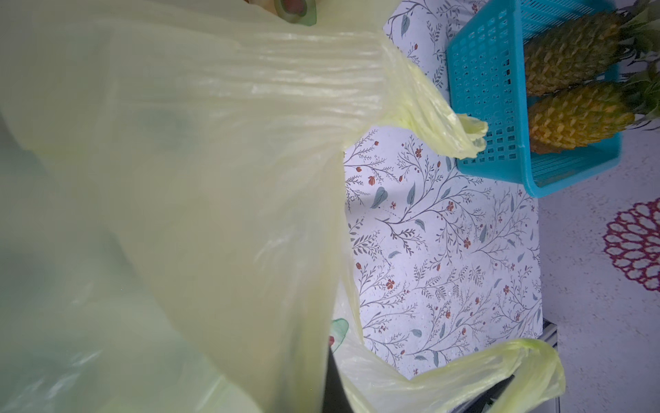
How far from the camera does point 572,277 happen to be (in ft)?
1.74

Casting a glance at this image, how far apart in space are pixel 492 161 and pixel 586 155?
0.859ft

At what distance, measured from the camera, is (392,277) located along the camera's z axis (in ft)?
1.04

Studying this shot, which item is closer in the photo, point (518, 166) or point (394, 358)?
point (518, 166)

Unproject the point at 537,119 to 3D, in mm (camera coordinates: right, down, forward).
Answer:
(406, -144, 418)

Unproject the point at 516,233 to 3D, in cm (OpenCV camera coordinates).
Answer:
(40.3, 5.4, 45.7)

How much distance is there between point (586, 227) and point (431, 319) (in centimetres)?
45.1

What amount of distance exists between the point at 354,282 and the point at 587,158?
467 millimetres

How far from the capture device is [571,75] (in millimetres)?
368

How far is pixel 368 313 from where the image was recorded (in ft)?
0.99

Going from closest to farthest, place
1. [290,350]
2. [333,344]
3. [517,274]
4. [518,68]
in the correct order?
[290,350], [333,344], [518,68], [517,274]

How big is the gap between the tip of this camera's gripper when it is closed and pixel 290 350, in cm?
2.0

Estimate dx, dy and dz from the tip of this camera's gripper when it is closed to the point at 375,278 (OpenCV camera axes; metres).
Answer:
(0.080, 0.040, 0.208)

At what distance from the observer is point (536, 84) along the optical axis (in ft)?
1.31

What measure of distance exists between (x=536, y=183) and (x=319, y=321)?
1.084ft

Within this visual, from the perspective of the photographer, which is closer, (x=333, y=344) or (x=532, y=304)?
(x=333, y=344)

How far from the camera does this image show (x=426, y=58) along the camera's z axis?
332 millimetres

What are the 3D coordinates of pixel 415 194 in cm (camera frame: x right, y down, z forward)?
(14.5, -1.4, 33.1)

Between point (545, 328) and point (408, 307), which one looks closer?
point (408, 307)

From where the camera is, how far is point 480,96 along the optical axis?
31.5 centimetres

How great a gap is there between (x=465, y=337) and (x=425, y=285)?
148 millimetres

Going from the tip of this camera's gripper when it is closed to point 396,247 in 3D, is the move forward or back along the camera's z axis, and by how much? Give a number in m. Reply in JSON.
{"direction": "forward", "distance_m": 0.224}

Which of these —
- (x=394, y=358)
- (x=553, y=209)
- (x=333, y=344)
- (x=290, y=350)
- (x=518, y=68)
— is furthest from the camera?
(x=553, y=209)

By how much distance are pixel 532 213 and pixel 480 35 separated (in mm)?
375

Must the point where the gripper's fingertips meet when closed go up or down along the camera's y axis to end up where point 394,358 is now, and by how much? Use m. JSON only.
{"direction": "down", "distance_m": 0.152}

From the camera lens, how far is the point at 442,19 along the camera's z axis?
1.129 feet

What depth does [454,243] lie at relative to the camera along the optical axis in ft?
1.23
